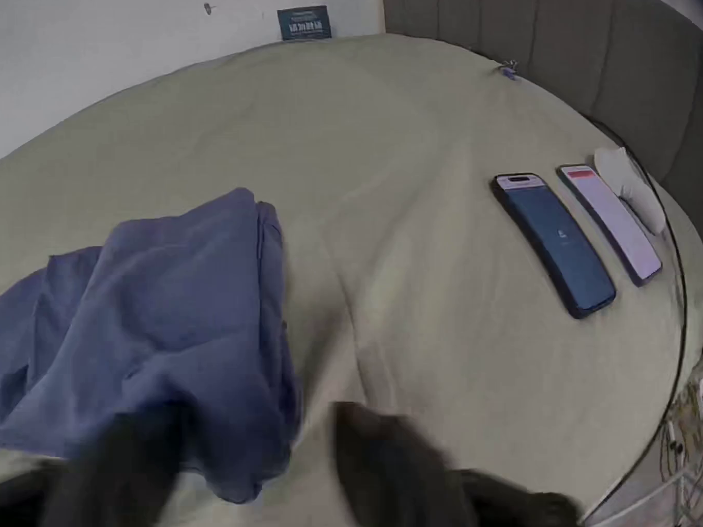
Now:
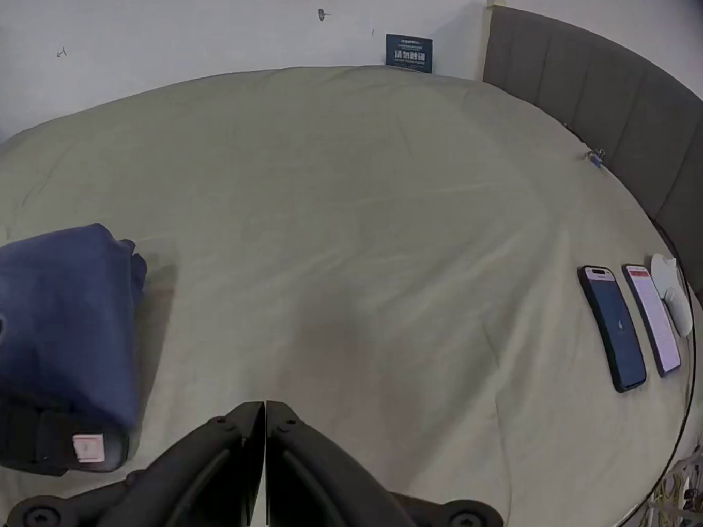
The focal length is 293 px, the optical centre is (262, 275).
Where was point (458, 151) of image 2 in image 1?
[331, 99]
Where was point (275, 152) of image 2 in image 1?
[140, 154]
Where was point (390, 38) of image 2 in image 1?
[281, 14]
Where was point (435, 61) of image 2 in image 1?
[333, 25]
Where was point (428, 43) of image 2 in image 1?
[322, 9]
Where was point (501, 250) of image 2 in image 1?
[368, 184]
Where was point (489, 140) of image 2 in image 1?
[373, 80]
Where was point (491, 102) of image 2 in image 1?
[387, 47]
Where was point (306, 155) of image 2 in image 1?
[166, 148]
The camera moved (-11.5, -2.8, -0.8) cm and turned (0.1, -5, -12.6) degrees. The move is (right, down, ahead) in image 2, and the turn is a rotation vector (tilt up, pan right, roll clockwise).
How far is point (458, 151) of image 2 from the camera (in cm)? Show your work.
Same point in image 1: (331, 99)
Lens distortion: too large to triangulate
Depth by eye ≈ 34.8 cm
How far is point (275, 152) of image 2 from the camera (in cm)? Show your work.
Same point in image 1: (140, 154)
Lens distortion: too large to triangulate
Depth by eye ≈ 38.4 cm
